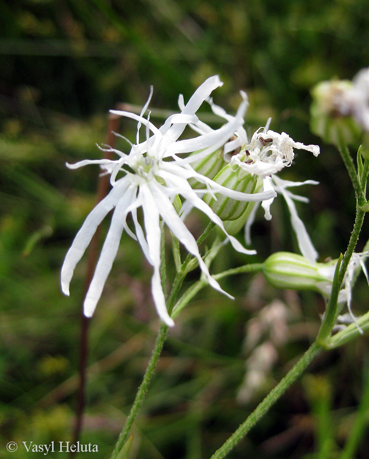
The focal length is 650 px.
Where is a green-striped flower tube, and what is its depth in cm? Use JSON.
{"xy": [298, 273], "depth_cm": 9.8}
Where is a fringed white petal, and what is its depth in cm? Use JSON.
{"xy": [154, 250], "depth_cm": 8.1}
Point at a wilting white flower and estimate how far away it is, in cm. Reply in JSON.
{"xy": [155, 194], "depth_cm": 8.6}
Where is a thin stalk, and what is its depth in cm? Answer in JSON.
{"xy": [90, 274], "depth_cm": 12.8}
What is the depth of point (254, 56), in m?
0.182
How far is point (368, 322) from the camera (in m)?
0.091
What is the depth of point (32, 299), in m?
0.165
